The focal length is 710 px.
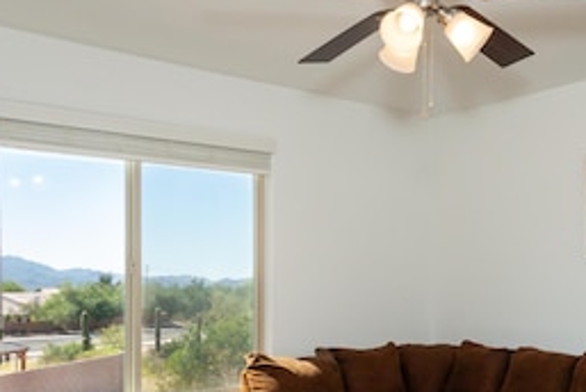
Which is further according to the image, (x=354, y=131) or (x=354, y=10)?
(x=354, y=131)

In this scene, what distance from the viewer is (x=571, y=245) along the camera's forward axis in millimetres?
4131

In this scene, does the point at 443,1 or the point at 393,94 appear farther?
the point at 393,94

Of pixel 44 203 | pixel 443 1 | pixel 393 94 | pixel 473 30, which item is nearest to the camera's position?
pixel 473 30

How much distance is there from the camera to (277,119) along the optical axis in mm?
4520

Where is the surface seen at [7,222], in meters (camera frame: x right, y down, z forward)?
(-1.34, 0.15, 3.72)

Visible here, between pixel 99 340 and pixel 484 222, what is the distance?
2.54 metres

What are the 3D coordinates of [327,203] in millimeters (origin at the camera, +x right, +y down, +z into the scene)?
(244, 62, 4702)

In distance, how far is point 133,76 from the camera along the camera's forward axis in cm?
405

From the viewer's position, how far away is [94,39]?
385 centimetres

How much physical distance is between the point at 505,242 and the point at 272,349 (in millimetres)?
1677

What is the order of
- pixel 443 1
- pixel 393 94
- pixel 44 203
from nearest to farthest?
pixel 443 1 < pixel 44 203 < pixel 393 94

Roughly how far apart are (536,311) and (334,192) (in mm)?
1532

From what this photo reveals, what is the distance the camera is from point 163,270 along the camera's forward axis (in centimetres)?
415

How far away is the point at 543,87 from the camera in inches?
170

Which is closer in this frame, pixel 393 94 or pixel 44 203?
pixel 44 203

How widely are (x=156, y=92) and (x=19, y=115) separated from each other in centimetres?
71

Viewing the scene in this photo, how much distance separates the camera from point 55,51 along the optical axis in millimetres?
3846

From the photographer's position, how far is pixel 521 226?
14.7 ft

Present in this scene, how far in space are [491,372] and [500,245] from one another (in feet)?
3.08

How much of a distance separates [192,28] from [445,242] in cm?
242

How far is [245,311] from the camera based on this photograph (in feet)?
14.5

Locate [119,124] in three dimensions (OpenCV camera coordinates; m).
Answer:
(-0.86, -0.35, 3.94)
